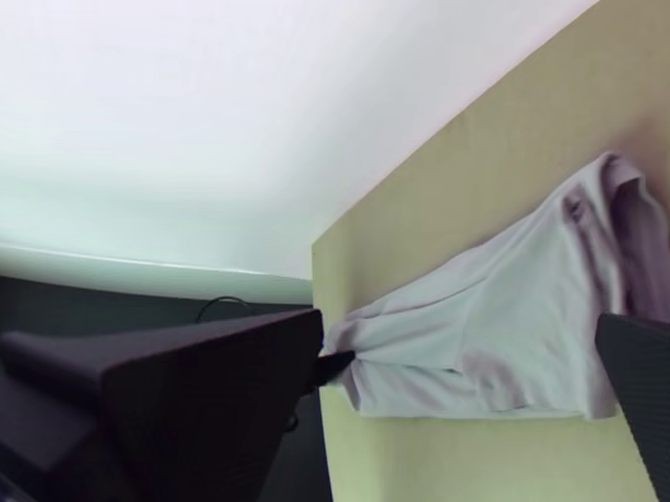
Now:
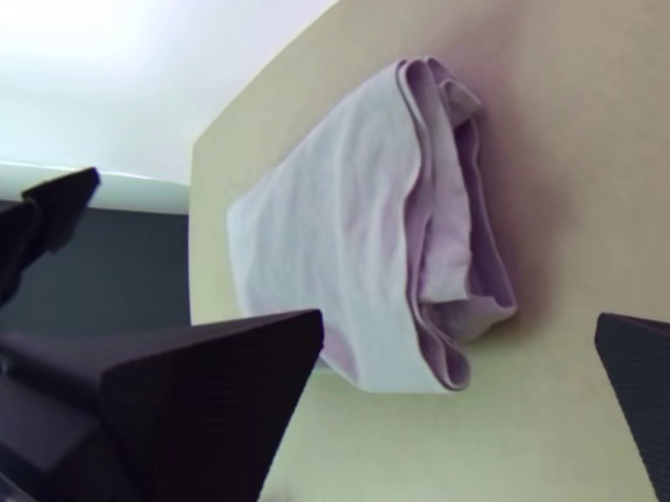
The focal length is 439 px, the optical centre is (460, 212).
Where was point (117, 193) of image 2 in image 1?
[238, 288]
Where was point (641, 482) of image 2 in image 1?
out of view
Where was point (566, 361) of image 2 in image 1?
hidden
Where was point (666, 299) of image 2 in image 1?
out of view
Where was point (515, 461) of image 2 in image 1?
[597, 458]
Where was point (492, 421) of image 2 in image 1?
[580, 431]
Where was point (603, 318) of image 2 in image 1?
on the gripper
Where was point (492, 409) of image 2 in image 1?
[580, 423]
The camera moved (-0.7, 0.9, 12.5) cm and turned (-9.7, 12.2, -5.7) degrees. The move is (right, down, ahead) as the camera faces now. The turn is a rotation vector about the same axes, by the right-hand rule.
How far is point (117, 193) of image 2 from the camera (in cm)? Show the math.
Match in image 1: (238, 288)
Lens distortion: too large to triangulate
Estimated depth: about 111.6 cm
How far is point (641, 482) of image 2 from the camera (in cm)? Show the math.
Match in image 1: out of view, so can't triangulate
Estimated depth: about 16.5 cm
